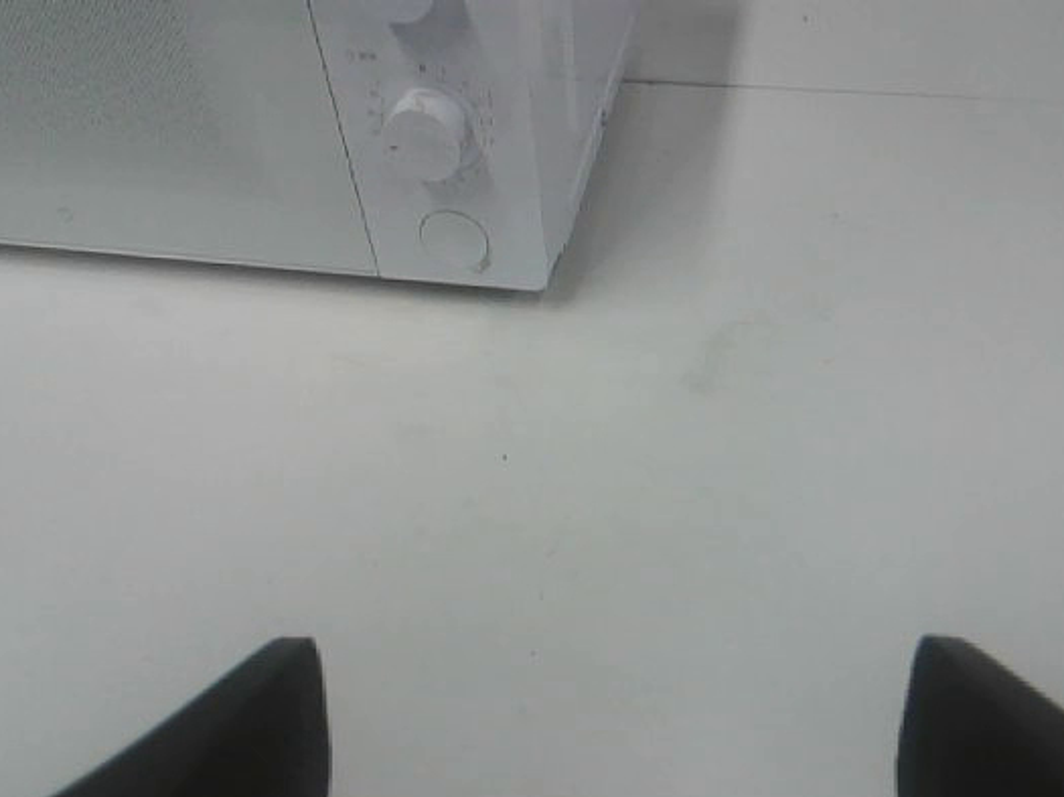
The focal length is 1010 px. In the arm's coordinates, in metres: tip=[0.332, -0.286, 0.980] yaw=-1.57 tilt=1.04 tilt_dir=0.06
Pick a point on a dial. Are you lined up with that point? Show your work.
Dial: at (428, 132)
Where the gripper would land, going straight down: below the image
Gap right in the image ≈ -0.089 m
Gap up in the image ≈ 0.341 m
Image right, in the arm's axes = (cos(yaw), sin(yaw)) = (cos(-1.57), sin(-1.57)) = (0.001, -1.000)
Image up, in the arm's axes = (-sin(yaw), cos(yaw)) = (1.000, 0.001)
Move = gap right * image right + gap up * image up = -0.089 * (0.001, -1.000) + 0.341 * (1.000, 0.001) = (0.341, 0.089) m
Target = tip + move = (0.332, -0.286) + (0.341, 0.089) = (0.673, -0.197) m
Length of the move = sqrt(0.341^2 + 0.089^2) = 0.352 m
Lined up (within 0.02 m)? 0.352 >= 0.02, so no
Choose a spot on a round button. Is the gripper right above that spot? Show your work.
Round button: at (450, 242)
Where the gripper would land, going straight down: below the image
Gap right in the image ≈ -0.096 m
Gap up in the image ≈ 0.355 m
Image right, in the arm's axes = (cos(yaw), sin(yaw)) = (cos(-1.57), sin(-1.57)) = (0.001, -1.000)
Image up, in the arm's axes = (-sin(yaw), cos(yaw)) = (1.000, 0.001)
Move = gap right * image right + gap up * image up = -0.096 * (0.001, -1.000) + 0.355 * (1.000, 0.001) = (0.355, 0.096) m
Target = tip + move = (0.332, -0.286) + (0.355, 0.096) = (0.687, -0.190) m
Length of the move = sqrt(0.355^2 + 0.096^2) = 0.368 m
Lined up (within 0.02 m)? 0.368 >= 0.02, so no
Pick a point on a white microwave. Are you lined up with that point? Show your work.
White microwave: at (538, 122)
Where the gripper would land, going straight down: below the image
Gap right in the image ≈ -0.042 m
Gap up in the image ≈ 0.360 m
Image right, in the arm's axes = (cos(yaw), sin(yaw)) = (cos(-1.57), sin(-1.57)) = (0.001, -1.000)
Image up, in the arm's axes = (-sin(yaw), cos(yaw)) = (1.000, 0.001)
Move = gap right * image right + gap up * image up = -0.042 * (0.001, -1.000) + 0.360 * (1.000, 0.001) = (0.360, 0.042) m
Target = tip + move = (0.332, -0.286) + (0.360, 0.042) = (0.692, -0.244) m
Length of the move = sqrt(0.360^2 + 0.042^2) = 0.362 m
Lined up (within 0.02 m)? 0.362 >= 0.02, so no
